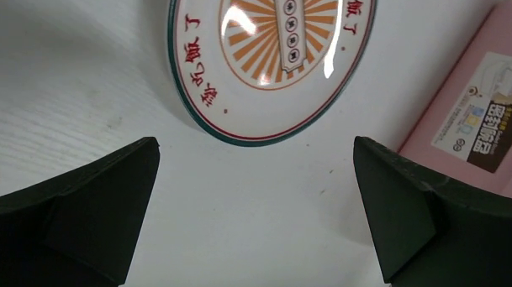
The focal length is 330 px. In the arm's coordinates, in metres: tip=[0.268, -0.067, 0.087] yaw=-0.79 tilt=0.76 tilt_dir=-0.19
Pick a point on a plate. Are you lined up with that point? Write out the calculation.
Plate: pixel (272, 8)
Spot straight below the gripper: (189, 96)
Error right in the picture ≈ 0.069 m
Error up in the picture ≈ 0.040 m
Picture right, in the arm's axes = (cos(yaw), sin(yaw)) = (cos(-0.79), sin(-0.79)) = (0.704, -0.710)
Picture up, in the arm's axes = (-sin(yaw), cos(yaw)) = (0.710, 0.704)
Move = error right * picture right + error up * picture up = 0.069 * (0.704, -0.710) + 0.040 * (0.710, 0.704) = (0.077, -0.021) m
New position = tip + move = (0.268, -0.067) + (0.077, -0.021) = (0.345, -0.088) m
Length of the move = sqrt(0.077^2 + (-0.021)^2) = 0.080 m
Lined up (within 0.02 m)? 0.080 >= 0.02, so no
